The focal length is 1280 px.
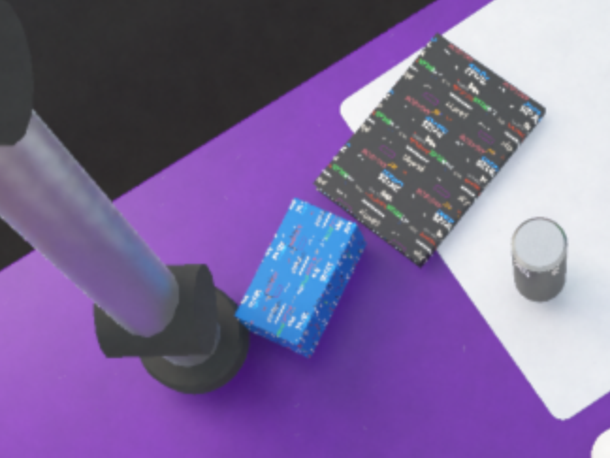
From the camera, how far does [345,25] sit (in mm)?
1813

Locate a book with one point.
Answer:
[430,149]

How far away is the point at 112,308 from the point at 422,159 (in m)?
0.402

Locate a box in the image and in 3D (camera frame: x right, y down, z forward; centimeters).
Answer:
[302, 278], at (-0.3, 4.9, 127.7)

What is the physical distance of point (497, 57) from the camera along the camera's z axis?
138.1 cm

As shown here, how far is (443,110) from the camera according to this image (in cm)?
135.4

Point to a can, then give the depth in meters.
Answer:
(539, 259), 1.174 meters

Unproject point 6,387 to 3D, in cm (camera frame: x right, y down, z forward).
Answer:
(-32.0, 17.0, 137.8)

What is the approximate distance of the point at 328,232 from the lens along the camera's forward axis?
4.217 ft

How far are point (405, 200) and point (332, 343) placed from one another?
168 mm

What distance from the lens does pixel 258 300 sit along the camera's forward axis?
127.9cm

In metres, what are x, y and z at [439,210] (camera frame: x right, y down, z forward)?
(0.140, -0.020, 1.324)

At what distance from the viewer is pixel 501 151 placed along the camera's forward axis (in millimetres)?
1330

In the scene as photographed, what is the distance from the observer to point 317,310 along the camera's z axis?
1.273m

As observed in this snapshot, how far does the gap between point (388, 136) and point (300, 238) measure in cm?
15.8

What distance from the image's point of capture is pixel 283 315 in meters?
1.270
